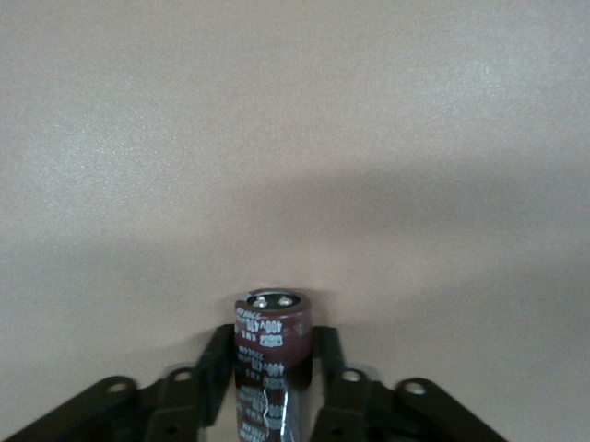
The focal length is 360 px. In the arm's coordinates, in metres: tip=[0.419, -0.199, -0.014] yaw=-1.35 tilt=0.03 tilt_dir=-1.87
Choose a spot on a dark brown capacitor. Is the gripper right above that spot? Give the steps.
Dark brown capacitor: at (270, 355)
Spot straight below the gripper: (275, 359)
Error right in the image ≈ 0.001 m
Error up in the image ≈ 0.016 m
Image right, in the arm's axes = (cos(yaw), sin(yaw)) = (cos(-1.35), sin(-1.35)) = (0.219, -0.976)
Image up, in the arm's axes = (-sin(yaw), cos(yaw)) = (0.976, 0.219)
Move = error right × image right + error up × image up = 0.001 × (0.219, -0.976) + 0.016 × (0.976, 0.219) = (0.016, 0.003) m
Goal = tip + move = (0.419, -0.199) + (0.016, 0.003) = (0.435, -0.196) m
Distance to move = √(0.016² + 0.003²) = 0.016 m
Lined up (within 0.02 m)? 0.016 < 0.02, so yes
